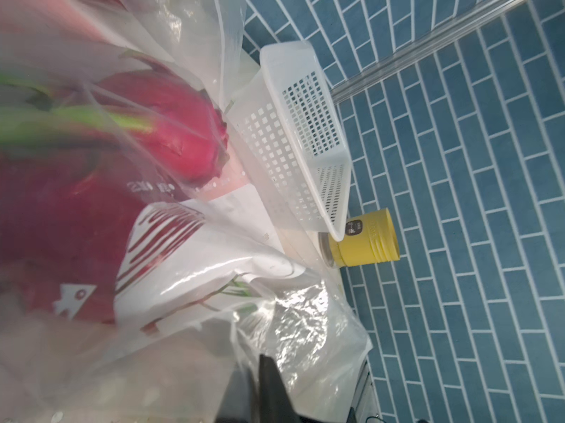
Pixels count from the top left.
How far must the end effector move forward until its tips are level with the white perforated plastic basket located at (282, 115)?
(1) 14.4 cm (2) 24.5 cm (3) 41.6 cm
2
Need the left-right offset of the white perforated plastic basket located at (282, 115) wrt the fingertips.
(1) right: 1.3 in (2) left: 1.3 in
1
